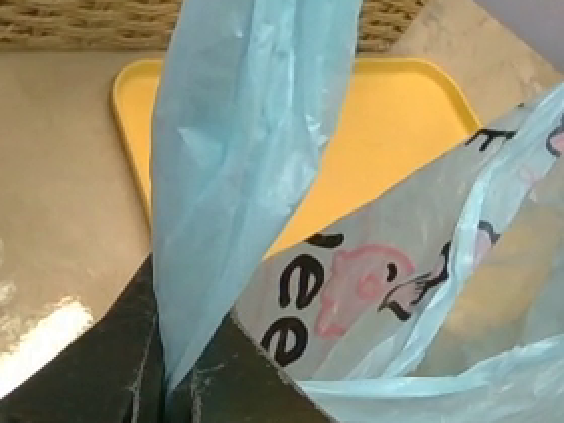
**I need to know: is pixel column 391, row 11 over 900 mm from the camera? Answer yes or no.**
No.

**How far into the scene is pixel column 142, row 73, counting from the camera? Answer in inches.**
20.2 in.

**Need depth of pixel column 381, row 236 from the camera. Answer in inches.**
10.4 in.

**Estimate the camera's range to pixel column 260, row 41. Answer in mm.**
91 mm.

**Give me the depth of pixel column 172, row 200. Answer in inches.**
4.0 in.

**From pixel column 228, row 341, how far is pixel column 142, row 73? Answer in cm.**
43.5 cm.

